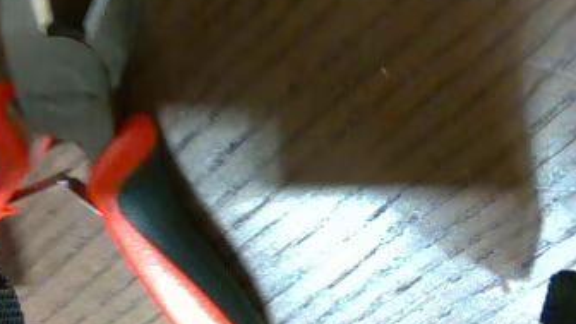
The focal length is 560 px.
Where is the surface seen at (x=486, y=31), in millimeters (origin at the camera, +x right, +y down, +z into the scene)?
(29, -19, 82)

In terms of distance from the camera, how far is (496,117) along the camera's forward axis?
89 mm

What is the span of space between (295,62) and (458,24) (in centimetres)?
2.5

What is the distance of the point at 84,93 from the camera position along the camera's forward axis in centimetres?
7.5

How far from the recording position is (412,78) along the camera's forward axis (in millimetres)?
85

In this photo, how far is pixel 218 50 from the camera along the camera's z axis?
3.24 inches

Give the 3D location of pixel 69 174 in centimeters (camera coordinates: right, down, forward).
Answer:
(-3.6, 0.2, 9.2)

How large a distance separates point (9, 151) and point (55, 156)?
12mm

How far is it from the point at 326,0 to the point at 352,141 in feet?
0.077

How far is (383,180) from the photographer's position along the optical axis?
95 millimetres

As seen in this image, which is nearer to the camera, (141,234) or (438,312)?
(141,234)

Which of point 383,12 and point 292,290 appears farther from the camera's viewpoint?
point 292,290

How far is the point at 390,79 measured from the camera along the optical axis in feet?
0.280

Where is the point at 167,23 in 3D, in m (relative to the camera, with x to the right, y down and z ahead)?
(-0.018, -0.020, 0.080)

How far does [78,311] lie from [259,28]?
0.216ft

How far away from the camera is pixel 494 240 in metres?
0.102

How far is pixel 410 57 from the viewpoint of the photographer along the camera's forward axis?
8.4 cm

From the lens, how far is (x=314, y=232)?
9.9cm

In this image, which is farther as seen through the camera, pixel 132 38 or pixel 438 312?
pixel 438 312
